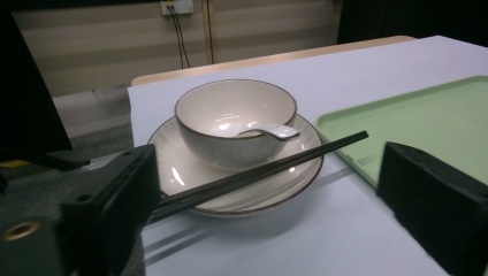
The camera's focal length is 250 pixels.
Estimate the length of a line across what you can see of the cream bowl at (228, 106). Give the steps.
True size ≈ 9.6 cm
Opposite edges: (177, 124), (289, 124)
Size in pixels = 289 − 177 = 112 px
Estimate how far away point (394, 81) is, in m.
0.451
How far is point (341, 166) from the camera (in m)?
0.275
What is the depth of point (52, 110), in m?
1.030
